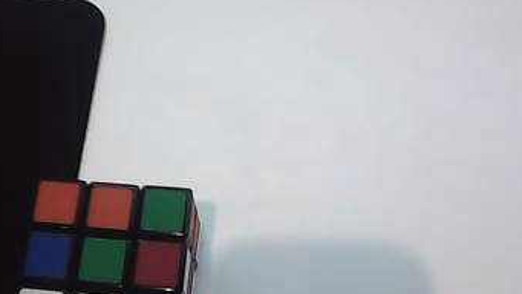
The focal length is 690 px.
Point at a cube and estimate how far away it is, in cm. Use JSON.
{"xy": [110, 256], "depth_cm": 23.7}
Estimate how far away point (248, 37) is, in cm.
33.2
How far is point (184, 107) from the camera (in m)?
0.32
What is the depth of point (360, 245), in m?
0.29
